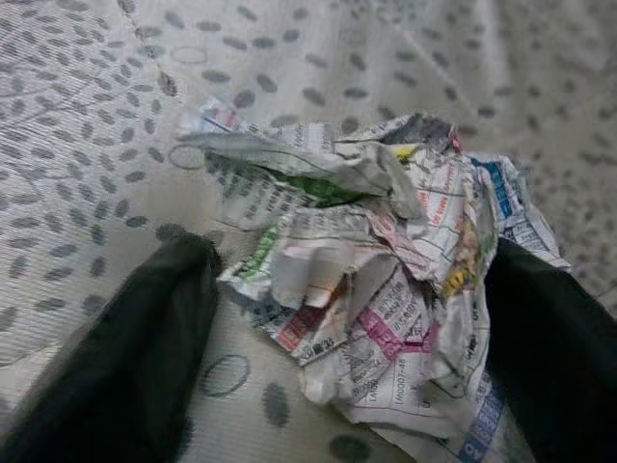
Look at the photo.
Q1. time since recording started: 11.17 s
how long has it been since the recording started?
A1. it's been 11.17 s since the recording started.

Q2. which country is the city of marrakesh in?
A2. morocco

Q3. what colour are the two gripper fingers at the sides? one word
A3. black

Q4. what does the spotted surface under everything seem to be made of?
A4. it looks like it's made of woven fabric.

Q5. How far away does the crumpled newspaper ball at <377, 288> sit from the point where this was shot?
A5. 8.5cm

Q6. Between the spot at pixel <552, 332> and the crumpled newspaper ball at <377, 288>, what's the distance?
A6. 3.3cm

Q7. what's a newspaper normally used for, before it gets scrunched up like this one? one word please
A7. reading

